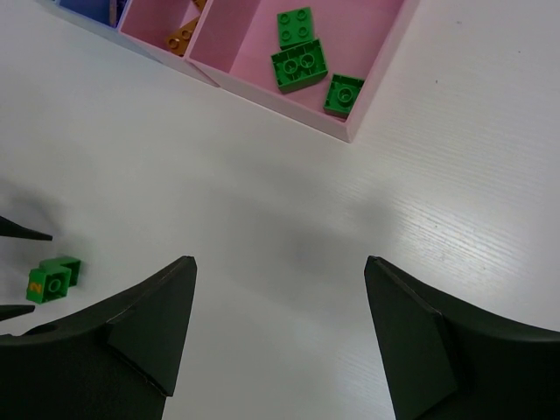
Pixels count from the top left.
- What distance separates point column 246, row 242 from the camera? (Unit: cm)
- 34.9 centimetres
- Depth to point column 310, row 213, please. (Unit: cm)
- 33.4 centimetres
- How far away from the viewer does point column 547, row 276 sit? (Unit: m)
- 0.287 metres
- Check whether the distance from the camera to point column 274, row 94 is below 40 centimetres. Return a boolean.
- true
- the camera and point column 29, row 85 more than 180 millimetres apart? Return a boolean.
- true
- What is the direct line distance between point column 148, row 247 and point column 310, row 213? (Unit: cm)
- 18.3 centimetres
